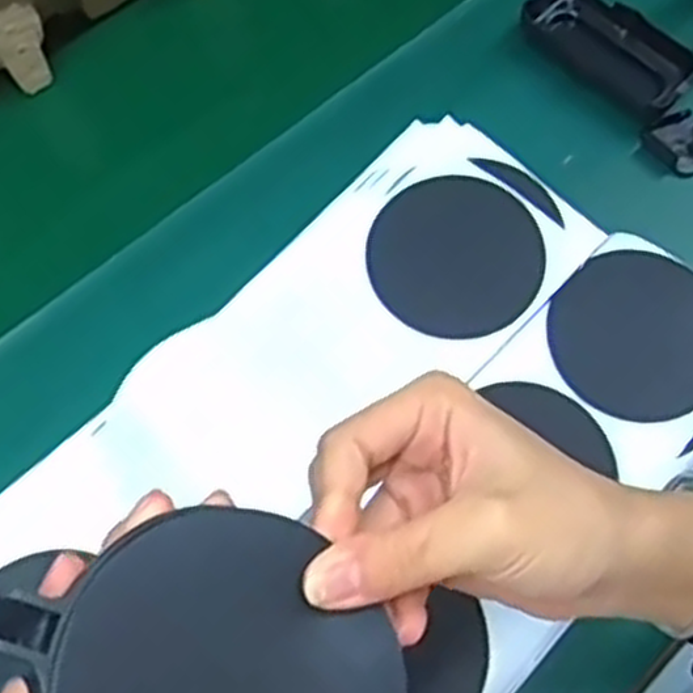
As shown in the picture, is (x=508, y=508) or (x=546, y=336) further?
(x=546, y=336)

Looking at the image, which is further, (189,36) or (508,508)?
(189,36)

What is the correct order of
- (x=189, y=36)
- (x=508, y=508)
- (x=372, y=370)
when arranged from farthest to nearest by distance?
1. (x=189, y=36)
2. (x=372, y=370)
3. (x=508, y=508)

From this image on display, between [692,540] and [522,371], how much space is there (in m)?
0.179

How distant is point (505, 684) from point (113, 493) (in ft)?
0.655

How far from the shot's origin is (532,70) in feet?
1.956

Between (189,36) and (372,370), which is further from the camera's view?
(189,36)

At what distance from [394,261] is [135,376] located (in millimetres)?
142

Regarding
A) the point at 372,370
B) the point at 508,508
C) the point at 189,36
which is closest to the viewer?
the point at 508,508

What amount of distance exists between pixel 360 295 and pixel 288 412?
2.72 inches

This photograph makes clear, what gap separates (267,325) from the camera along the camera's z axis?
0.505m

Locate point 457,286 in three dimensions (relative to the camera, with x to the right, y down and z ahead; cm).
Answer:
(5.9, -3.2, 52.0)

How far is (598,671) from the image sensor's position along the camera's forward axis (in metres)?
0.479

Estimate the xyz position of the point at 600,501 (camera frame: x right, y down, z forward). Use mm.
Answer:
(83, 49, 324)

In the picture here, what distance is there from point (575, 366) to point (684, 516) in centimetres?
17.4

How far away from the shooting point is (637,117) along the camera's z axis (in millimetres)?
568

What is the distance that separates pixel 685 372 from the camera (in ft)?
1.655

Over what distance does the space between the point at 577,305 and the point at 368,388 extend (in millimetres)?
120

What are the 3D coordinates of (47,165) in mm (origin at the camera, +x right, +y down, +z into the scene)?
(-190, -118, 646)

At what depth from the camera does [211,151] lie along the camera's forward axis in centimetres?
69.2

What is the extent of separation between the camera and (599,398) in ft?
1.650

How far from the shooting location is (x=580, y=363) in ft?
1.669

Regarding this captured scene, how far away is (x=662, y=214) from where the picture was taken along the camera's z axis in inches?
21.64
